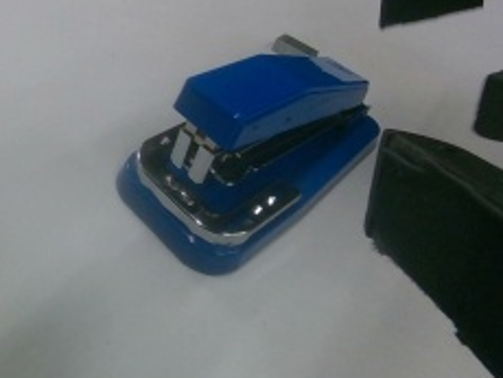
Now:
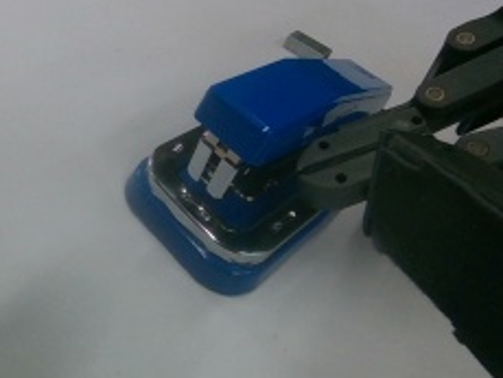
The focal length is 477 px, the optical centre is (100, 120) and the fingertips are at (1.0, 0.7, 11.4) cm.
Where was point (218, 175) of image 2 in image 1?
[198, 161]
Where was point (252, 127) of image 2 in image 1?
[223, 114]
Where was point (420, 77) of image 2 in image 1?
[404, 75]
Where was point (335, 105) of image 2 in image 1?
[305, 96]
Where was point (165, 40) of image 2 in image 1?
[156, 45]
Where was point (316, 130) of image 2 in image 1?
[288, 118]
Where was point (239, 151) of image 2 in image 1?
[214, 138]
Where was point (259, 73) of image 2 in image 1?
[235, 66]
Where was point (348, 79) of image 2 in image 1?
[324, 74]
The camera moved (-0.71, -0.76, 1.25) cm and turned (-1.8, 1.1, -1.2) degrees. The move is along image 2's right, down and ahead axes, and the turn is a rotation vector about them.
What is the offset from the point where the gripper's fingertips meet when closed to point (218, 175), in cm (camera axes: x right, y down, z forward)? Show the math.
Match in image 1: (198, 161)
Lens distortion: small
With the camera's turn undone = (198, 161) rotated by (1.8, -1.1, 1.2) degrees = (188, 148)
Disparity in x = 188 - 218 = -30 px
Pixels from centre = 188 - 100 = 88 px
Depth = (focal length × move right - pixels from centre × move ahead) / disparity = (477 × (-0.71) - 88 × 1.25) / (-30) = (-338.67 - 110) / (-30) = -448.67 / (-30) = 15.0 cm
Right of the camera = (x - centre x) × depth / focal length = (218 - 100) × 15.0 / 477 = 3.7 cm
Down from the camera = (y - centre y) × depth / focal length = (175 - 120) × 15.0 / 477 = 1.7 cm
Offset = (right, down, depth) - fingertips = (3.7, 1.7, 15.0) - (1.0, 0.7, 11.4) = (2.7, 1.0, 3.6) cm
Between the fingers? no
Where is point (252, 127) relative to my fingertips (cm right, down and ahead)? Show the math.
Match in image 1: (223, 114)
Lens distortion: small
With the camera's turn undone = (223, 114) rotated by (1.8, -1.1, 1.2) degrees = (214, 102)
Disparity in x = 214 - 252 = -38 px
Pixels from centre = 214 - 100 = 114 px
Depth = (focal length × move right - pixels from centre × move ahead) / disparity = (477 × (-0.71) - 114 × 1.25) / (-38) = (-338.67 - 142.5) / (-38) = -481.17 / (-38) = 12.7 cm
Right of the camera = (x - centre x) × depth / focal length = (252 - 100) × 12.7 / 477 = 4.0 cm
Down from the camera = (y - centre y) × depth / focal length = (127 - 120) × 12.7 / 477 = 0.2 cm
Offset = (right, down, depth) - fingertips = (4.0, 0.2, 12.7) - (1.0, 0.7, 11.4) = (3.0, -0.5, 1.3) cm
Between the fingers? maybe
